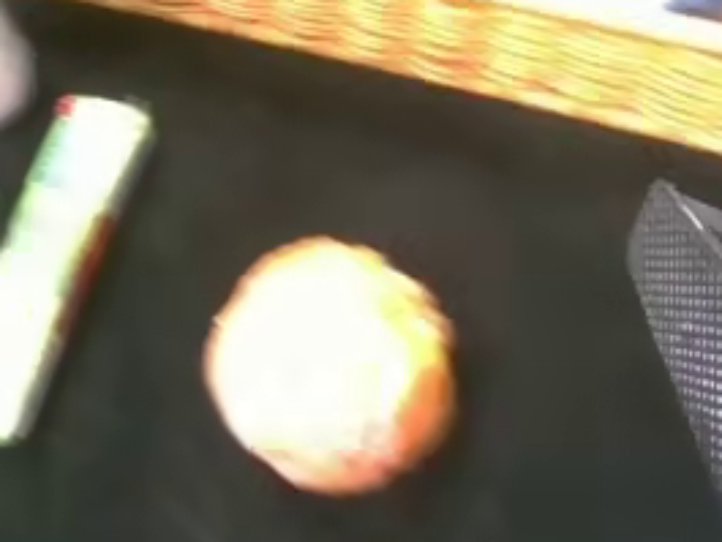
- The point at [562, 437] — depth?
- The camera is 0.303m from the point at [562, 437].
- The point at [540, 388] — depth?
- The camera is 0.308m from the point at [540, 388].
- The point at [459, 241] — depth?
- The camera is 0.324m from the point at [459, 241].
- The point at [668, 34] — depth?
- The camera is 0.273m from the point at [668, 34].
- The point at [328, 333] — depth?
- The camera is 0.254m from the point at [328, 333].
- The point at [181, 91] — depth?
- The camera is 0.341m from the point at [181, 91].
